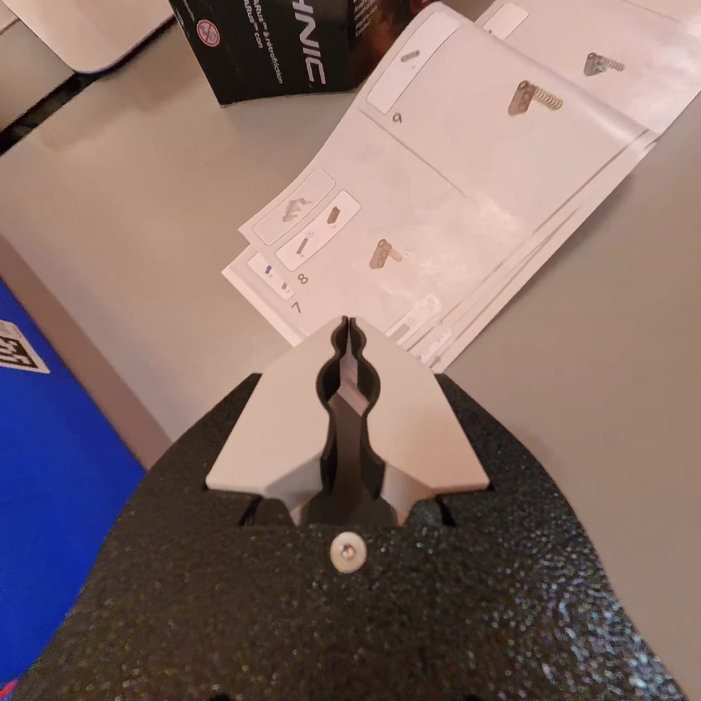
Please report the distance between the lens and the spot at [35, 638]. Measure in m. Around 0.075 m.
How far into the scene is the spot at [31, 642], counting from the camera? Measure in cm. Around 7.4 cm.
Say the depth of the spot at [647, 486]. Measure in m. Around 0.124 m.
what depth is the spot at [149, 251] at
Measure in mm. The camera is 180 mm from the spot at [149, 251].
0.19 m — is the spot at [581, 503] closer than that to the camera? Yes.
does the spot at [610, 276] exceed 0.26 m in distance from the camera No.
